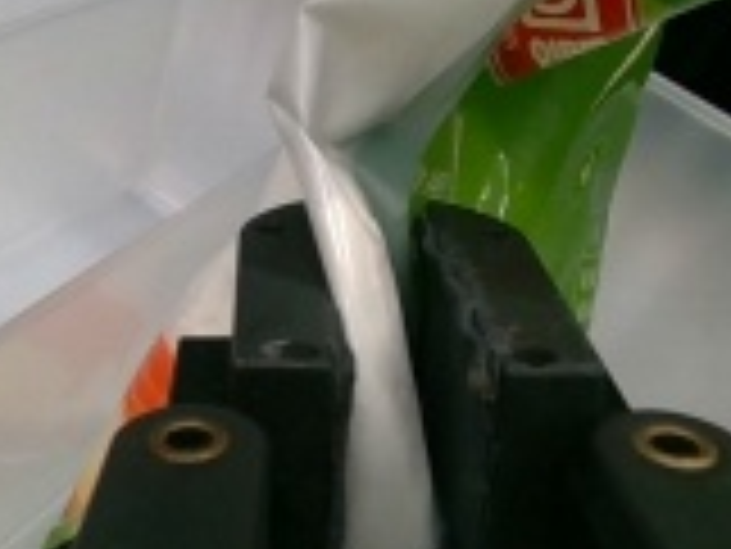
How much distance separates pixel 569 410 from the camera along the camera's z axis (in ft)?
0.238

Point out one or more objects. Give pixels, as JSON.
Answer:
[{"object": "green-and-white bag", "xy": [383, 147]}]

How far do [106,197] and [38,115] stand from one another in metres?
0.044

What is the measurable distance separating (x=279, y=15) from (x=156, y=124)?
4.7 cm

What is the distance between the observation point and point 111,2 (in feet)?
0.644

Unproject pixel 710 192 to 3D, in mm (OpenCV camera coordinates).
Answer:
(64, -16, 190)

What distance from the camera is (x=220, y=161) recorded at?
23.4 centimetres

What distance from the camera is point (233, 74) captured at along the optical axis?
0.732 feet

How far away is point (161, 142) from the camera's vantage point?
0.789ft

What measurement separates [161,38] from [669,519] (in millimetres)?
185

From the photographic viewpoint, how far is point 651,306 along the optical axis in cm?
20.5

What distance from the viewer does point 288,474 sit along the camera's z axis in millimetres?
75

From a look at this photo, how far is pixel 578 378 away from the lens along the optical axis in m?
0.073

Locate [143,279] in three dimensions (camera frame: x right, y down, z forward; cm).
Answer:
(-3.5, 0.1, 15.3)

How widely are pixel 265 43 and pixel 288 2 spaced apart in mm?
11
